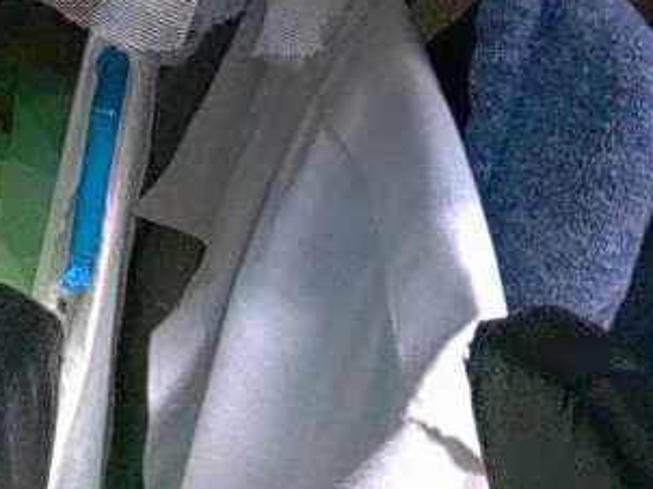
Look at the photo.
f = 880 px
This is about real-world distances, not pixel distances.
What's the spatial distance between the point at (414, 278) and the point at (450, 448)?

Somewhere around 4.6 cm.

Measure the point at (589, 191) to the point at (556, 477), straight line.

Straight line: 10.2 cm.

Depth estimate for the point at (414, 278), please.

Roughly 18.5 cm.

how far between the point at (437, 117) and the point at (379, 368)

Straight line: 5.8 cm.

